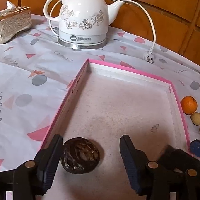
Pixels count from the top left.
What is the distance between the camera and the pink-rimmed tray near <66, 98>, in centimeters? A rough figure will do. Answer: 19
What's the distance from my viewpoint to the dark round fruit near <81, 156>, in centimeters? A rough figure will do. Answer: 14
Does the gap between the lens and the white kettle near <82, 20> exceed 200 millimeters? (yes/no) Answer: yes
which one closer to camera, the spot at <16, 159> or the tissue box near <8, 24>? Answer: spot at <16, 159>
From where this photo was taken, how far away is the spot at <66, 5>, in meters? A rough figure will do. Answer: 0.30
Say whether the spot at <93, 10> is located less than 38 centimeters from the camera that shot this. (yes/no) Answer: yes
